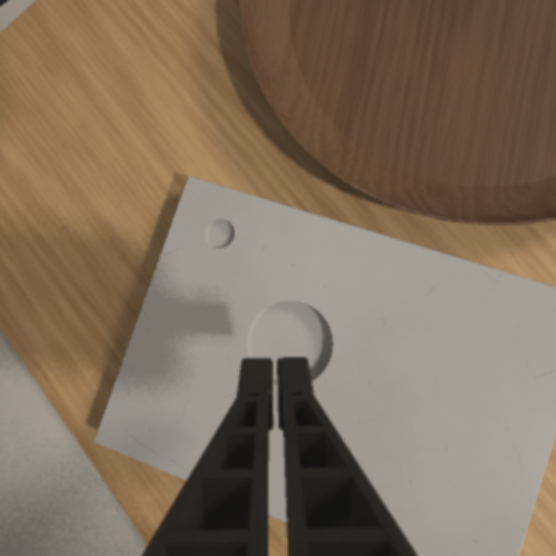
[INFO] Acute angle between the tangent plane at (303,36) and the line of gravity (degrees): 90 deg
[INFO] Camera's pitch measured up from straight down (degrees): 10 deg
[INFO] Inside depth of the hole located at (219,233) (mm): 3 millimeters
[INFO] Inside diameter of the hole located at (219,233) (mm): 12 millimeters
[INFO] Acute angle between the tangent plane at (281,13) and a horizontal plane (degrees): 24 deg
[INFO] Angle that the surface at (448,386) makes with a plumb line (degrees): 90 deg
